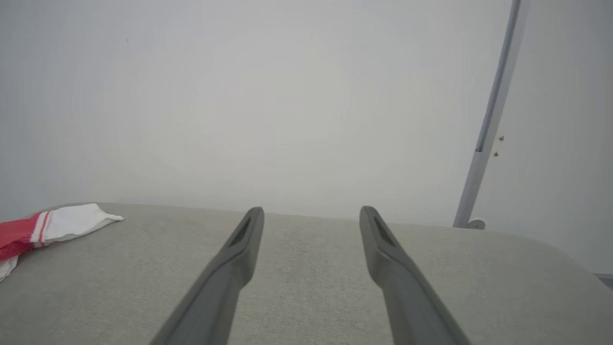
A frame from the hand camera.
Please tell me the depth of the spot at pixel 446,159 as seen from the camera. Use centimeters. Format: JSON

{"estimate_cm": 53.5}

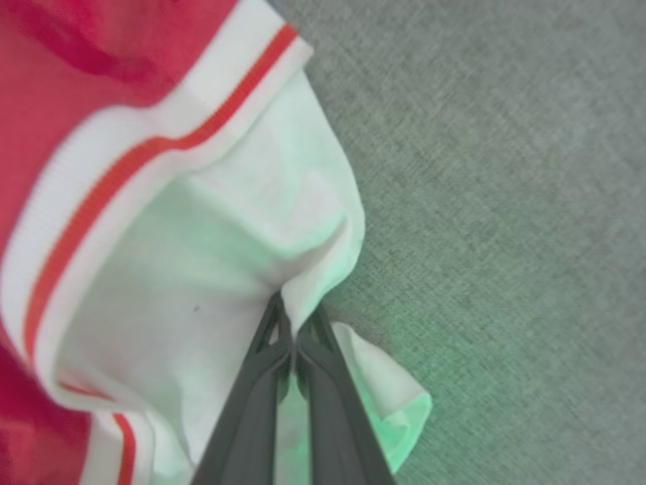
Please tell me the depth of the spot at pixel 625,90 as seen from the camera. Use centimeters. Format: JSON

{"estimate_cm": 10.3}

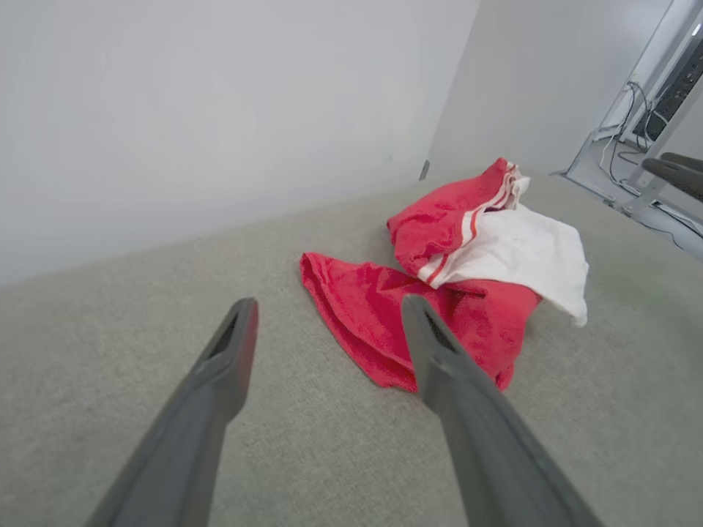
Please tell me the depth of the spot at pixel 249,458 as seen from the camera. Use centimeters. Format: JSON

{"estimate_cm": 18.8}

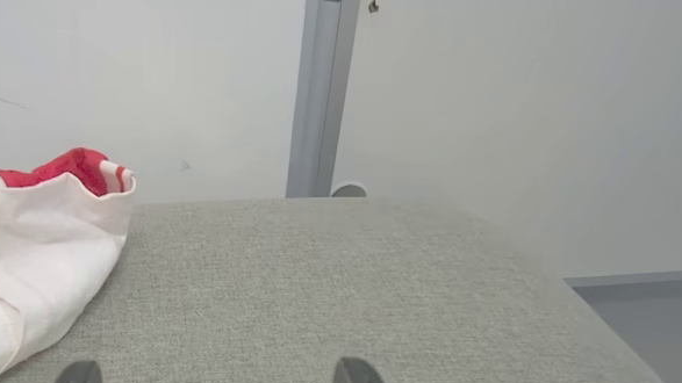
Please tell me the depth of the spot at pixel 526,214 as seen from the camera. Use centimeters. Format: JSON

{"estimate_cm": 81.7}

